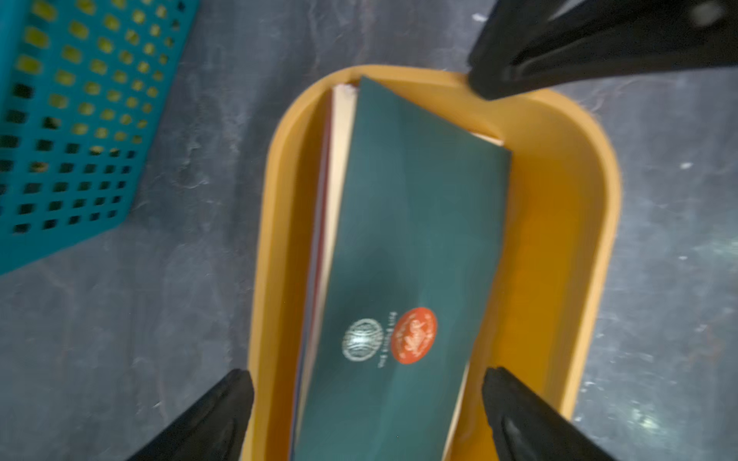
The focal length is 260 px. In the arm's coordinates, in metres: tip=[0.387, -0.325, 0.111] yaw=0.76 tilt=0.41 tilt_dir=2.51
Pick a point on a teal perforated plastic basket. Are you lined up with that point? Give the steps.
Teal perforated plastic basket: pixel (67, 119)
Where the gripper would land: (371, 339)
Error right in the image: about -0.155 m
Error up in the image: about 0.101 m
Image right, in the arm's axes = (cos(yaw), sin(yaw)) = (cos(0.76), sin(0.76)) = (0.725, 0.689)
Image up, in the arm's axes = (-sin(yaw), cos(yaw)) = (-0.689, 0.725)
Move = error right * image right + error up * image up = -0.155 * (0.725, 0.689) + 0.101 * (-0.689, 0.725) = (-0.182, -0.034) m
Goal = tip + move = (0.387, -0.325) + (-0.182, -0.034) = (0.205, -0.359) m
Length of the move = sqrt((-0.182)^2 + (-0.034)^2) = 0.185 m
Lined up (within 0.02 m)? 0.185 >= 0.02, so no
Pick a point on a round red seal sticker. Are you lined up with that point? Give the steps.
Round red seal sticker: pixel (414, 336)
Where the gripper would land: (371, 339)
Error right in the image: about 0.022 m
Error up in the image: about -0.004 m
Image right, in the arm's axes = (cos(yaw), sin(yaw)) = (cos(0.76), sin(0.76)) = (0.725, 0.689)
Image up, in the arm's axes = (-sin(yaw), cos(yaw)) = (-0.689, 0.725)
Move = error right * image right + error up * image up = 0.022 * (0.725, 0.689) + (-0.004) * (-0.689, 0.725) = (0.019, 0.012) m
Goal = tip + move = (0.387, -0.325) + (0.019, 0.012) = (0.406, -0.313) m
Length of the move = sqrt(0.019^2 + 0.012^2) = 0.022 m
Lined up (within 0.02 m)? 0.022 >= 0.02, so no
